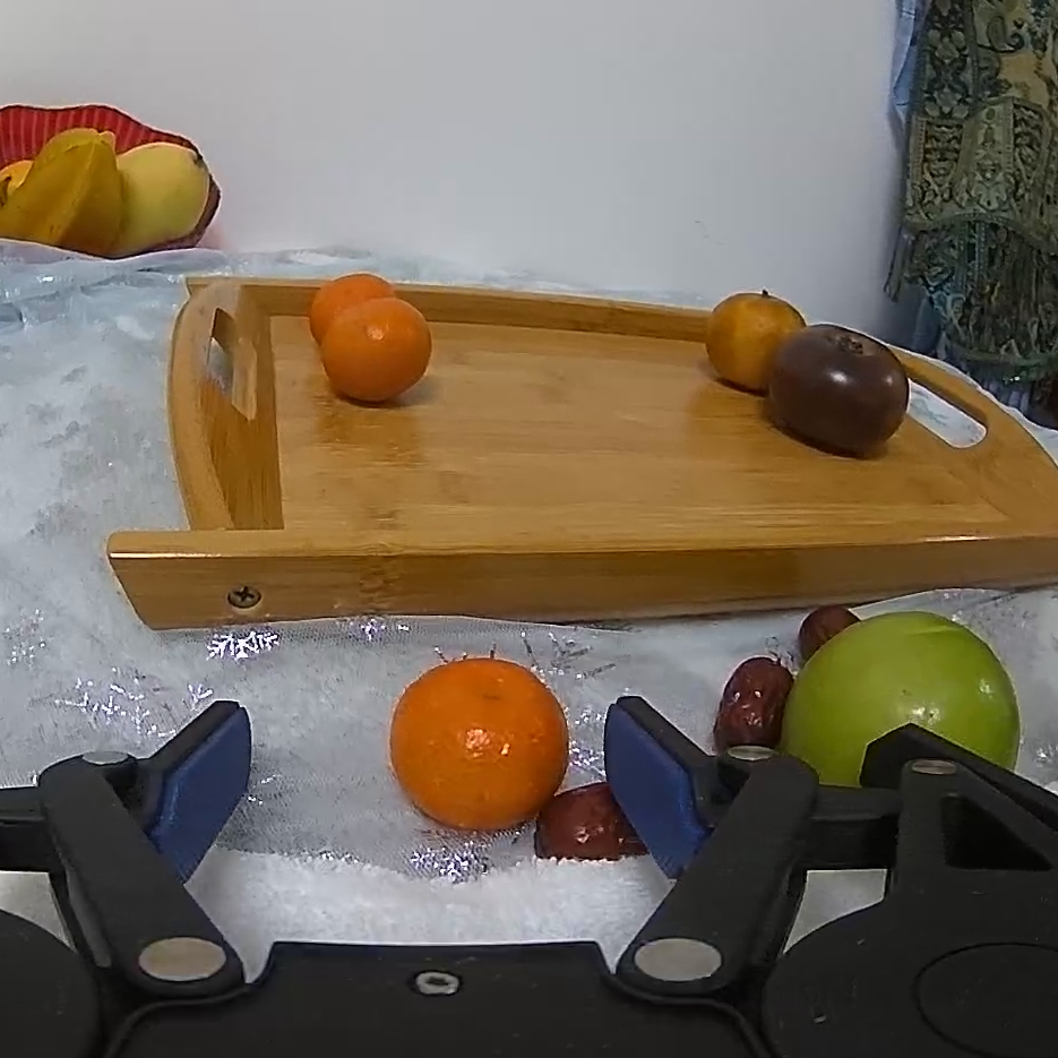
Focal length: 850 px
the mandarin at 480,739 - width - 0.034 m.
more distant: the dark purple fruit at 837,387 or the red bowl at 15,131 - The red bowl.
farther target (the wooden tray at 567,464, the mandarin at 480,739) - The wooden tray.
